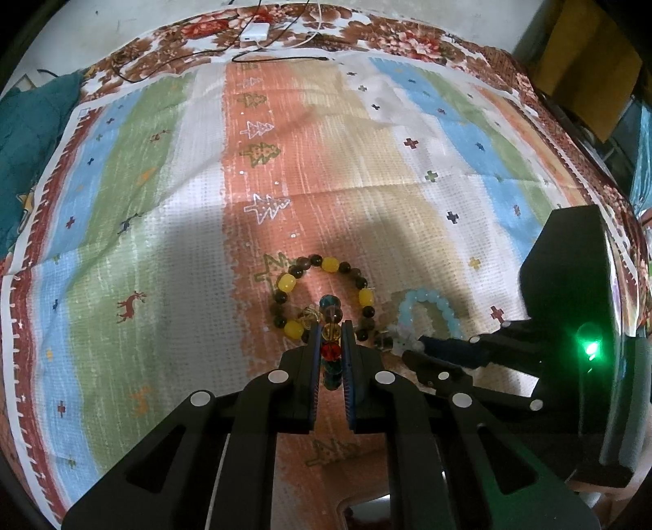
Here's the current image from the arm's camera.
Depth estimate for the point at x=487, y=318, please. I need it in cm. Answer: 21
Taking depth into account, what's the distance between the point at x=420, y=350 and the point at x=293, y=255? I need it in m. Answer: 0.13
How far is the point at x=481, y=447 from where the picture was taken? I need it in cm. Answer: 4
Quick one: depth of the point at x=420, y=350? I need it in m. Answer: 0.18
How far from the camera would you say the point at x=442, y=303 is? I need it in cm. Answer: 21
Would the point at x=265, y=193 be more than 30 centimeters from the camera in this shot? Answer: No.
